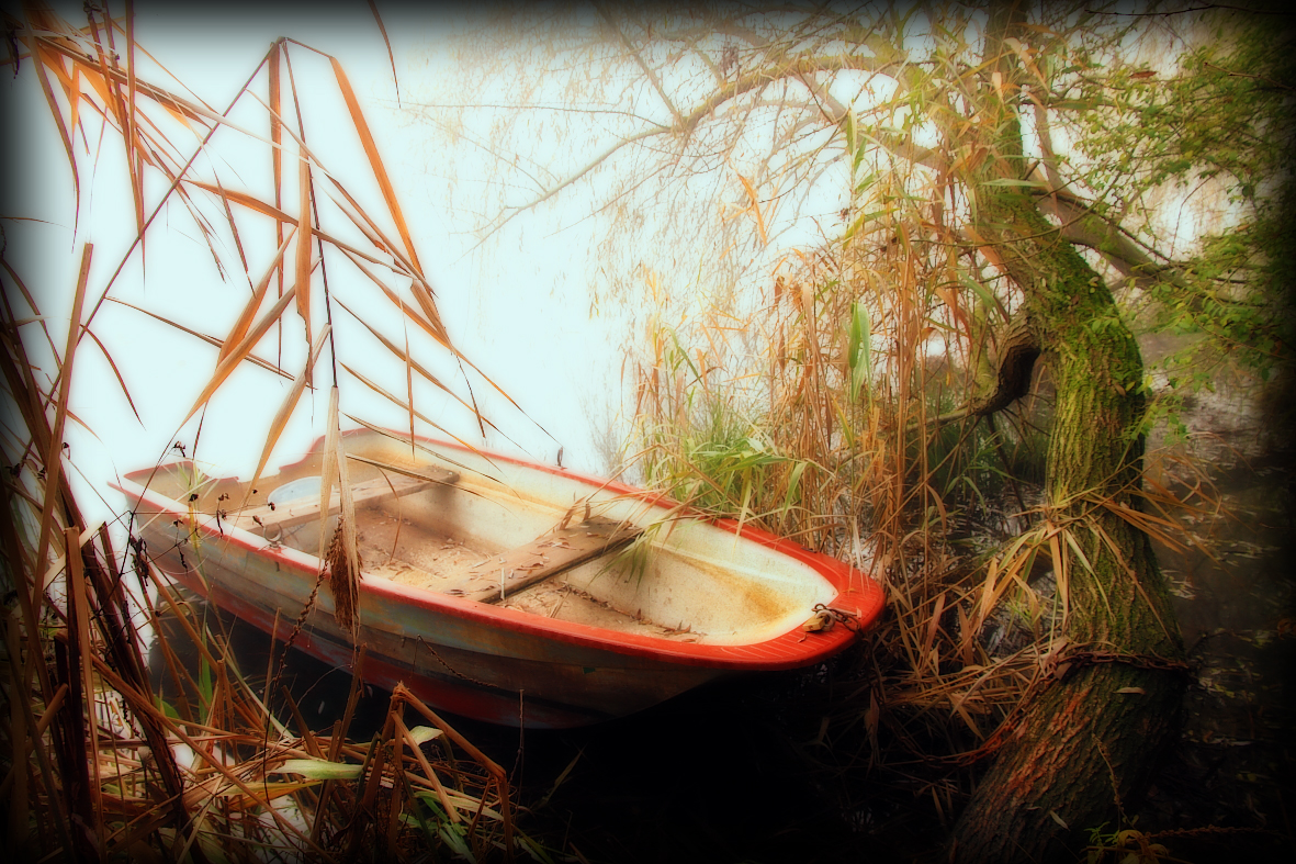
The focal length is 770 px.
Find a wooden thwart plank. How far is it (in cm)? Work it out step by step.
Pixel: (335, 502)
Opposite edges: (236, 523), (457, 473)
Span in pixels = √((457 − 236)² + (523 − 473)²) = 227 px
Real span ≈ 110.4 cm
Distance from the camera = focal length × real span ÷ span in pixels = 770 × 110.4 ÷ 227 = 374.5 cm
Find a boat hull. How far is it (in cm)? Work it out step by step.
Pixel: (477, 635)
Opposite edges: (150, 557), (840, 650)
Span in pixels = √((840 − 150)² + (650 − 557)²) = 696 px
Real span ≈ 257.9 cm
Distance from the camera = focal length × real span ÷ span in pixels = 770 × 257.9 ÷ 696 = 285.3 cm
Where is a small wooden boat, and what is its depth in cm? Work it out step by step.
Pixel: (506, 580)
Opposite edges: (137, 523), (868, 621)
Span in pixels = √((868 − 137)² + (621 − 523)²) = 738 px
Real span ≈ 317.8 cm
Distance from the camera = focal length × real span ÷ span in pixels = 770 × 317.8 ÷ 738 = 331.6 cm
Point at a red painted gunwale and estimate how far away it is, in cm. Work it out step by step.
Pixel: (594, 637)
Opposite edges: (116, 486), (868, 621)
Span in pixels = √((868 − 116)² + (621 − 486)²) = 764 px
Real span ≈ 259.9 cm
Distance from the camera = focal length × real span ÷ span in pixels = 770 × 259.9 ÷ 764 = 261.9 cm
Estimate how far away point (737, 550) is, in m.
3.263
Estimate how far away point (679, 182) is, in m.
4.922
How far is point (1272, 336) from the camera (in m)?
2.496
